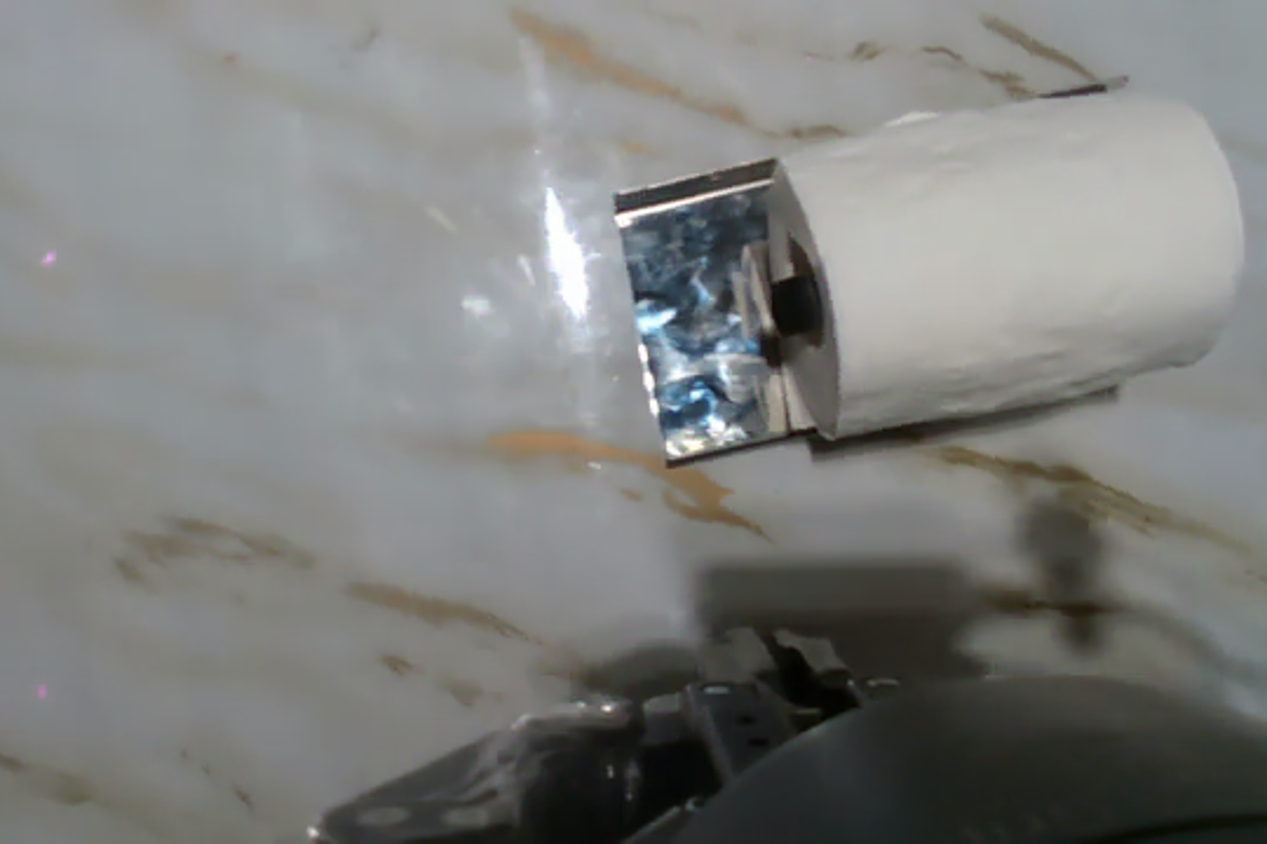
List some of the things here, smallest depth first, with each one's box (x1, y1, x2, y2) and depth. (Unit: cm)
white toilet paper roll: [770, 94, 1244, 438]; 27.7 cm
metal toilet paper holder: [615, 159, 833, 467]; 38.6 cm

